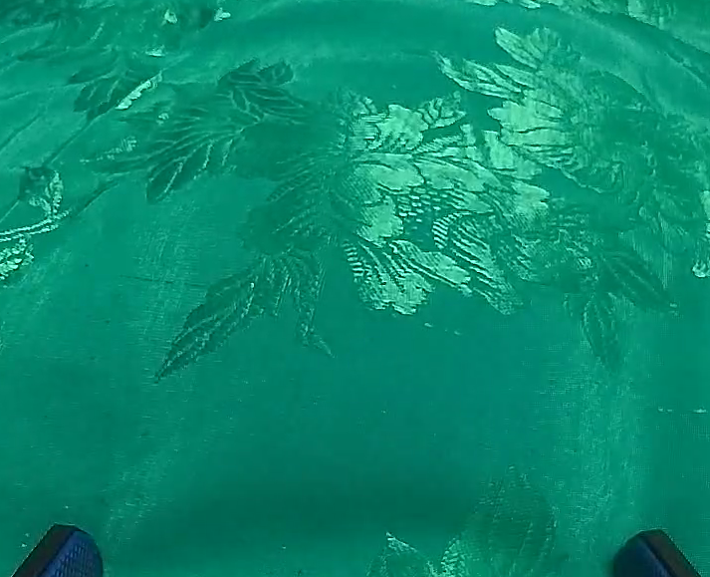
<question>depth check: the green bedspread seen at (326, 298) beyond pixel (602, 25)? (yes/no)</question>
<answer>no</answer>
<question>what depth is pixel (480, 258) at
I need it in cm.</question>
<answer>I'd say 13.2 centimetres.</answer>
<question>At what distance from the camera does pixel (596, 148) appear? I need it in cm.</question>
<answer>Its depth is about 16.9 centimetres.</answer>
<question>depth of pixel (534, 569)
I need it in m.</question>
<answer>It's roughly 0.087 metres from the lens.</answer>
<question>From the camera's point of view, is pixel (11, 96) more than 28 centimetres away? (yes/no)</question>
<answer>no</answer>
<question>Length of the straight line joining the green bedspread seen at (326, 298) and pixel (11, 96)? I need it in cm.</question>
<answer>approx 14.8 centimetres</answer>
